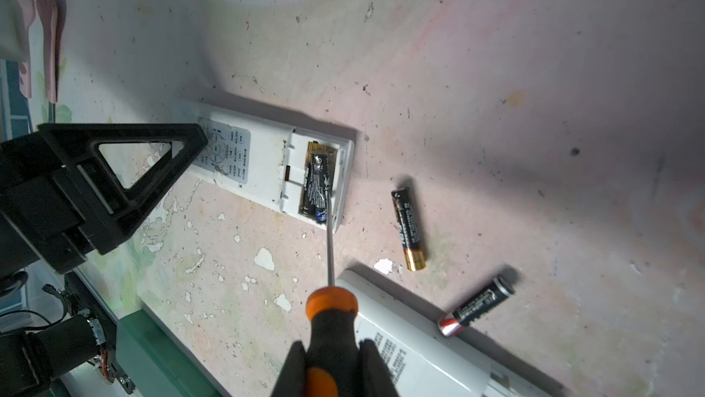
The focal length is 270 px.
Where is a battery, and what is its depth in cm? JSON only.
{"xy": [499, 290], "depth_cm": 13.3}
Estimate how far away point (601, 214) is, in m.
0.117
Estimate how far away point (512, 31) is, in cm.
12.0
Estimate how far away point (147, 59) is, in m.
0.249
